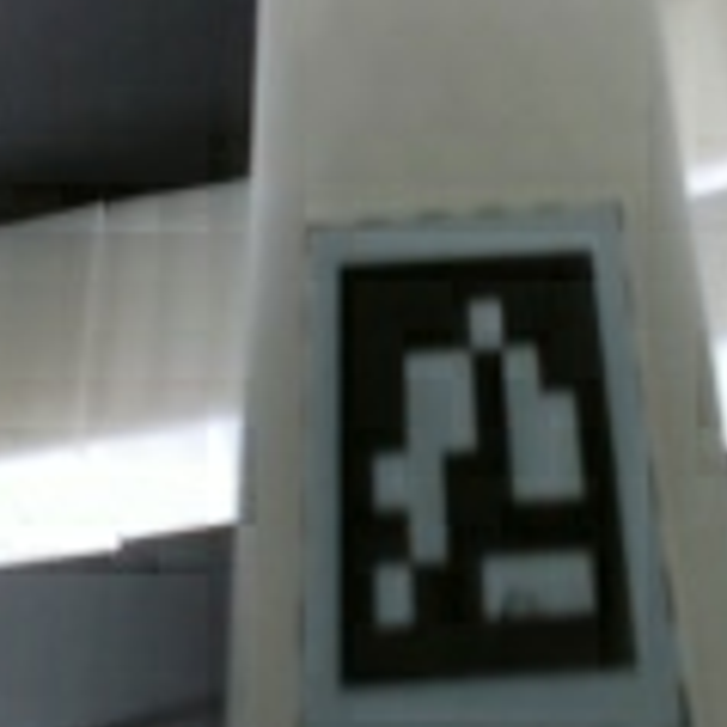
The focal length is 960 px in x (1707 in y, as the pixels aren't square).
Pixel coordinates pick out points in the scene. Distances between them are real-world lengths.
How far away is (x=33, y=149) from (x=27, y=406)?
0.027 meters

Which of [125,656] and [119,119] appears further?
[125,656]

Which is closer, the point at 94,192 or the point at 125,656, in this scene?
the point at 94,192

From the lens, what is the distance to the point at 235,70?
17.0cm

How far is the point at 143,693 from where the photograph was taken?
0.293 metres

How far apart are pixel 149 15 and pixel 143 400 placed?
3.7 centimetres

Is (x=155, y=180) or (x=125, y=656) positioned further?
(x=125, y=656)

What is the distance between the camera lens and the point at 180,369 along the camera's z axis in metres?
0.172

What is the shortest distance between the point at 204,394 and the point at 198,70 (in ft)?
0.105

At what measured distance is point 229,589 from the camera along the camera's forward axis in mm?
262

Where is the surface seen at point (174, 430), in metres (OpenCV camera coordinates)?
(-0.033, 0.007, 0.169)

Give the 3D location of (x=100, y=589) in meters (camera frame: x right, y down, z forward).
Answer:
(-0.070, 0.034, 0.262)

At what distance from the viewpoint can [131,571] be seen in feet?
0.846

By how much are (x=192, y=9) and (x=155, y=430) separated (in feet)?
0.135

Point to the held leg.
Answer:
[485,565]

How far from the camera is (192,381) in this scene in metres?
0.170

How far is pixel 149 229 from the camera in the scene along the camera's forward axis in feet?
0.600

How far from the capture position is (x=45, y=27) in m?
0.166
